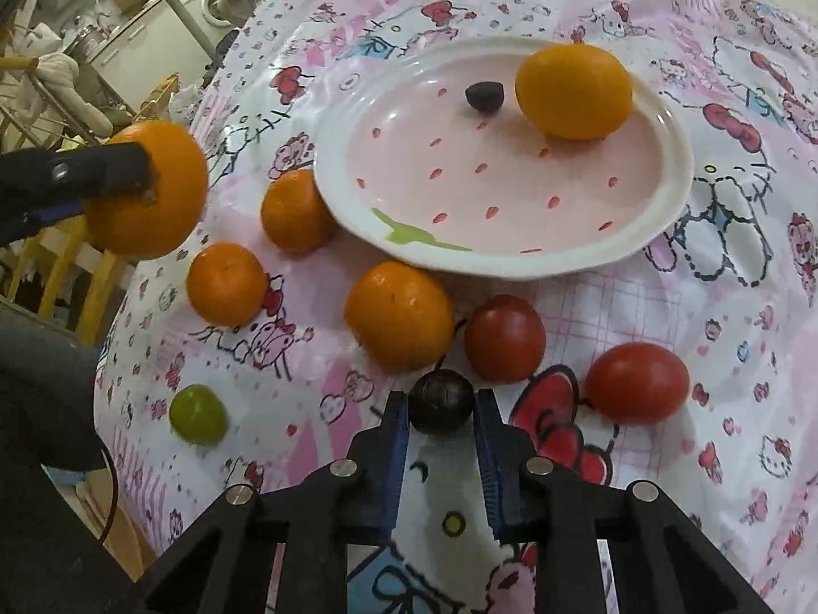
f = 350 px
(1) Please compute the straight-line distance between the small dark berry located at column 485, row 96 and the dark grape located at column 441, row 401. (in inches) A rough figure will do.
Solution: Estimated: 7 in.
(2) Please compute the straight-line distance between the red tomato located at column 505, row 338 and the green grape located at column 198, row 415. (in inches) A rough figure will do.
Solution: Estimated: 5 in.
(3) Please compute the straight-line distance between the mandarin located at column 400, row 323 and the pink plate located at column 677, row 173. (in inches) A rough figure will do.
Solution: Estimated: 6 in.
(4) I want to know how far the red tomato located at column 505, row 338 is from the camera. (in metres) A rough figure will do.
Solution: The depth is 0.12 m.
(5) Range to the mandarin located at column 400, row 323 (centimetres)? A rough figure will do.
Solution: 12 cm.
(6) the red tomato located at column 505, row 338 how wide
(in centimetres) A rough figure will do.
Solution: It's about 3 cm across.
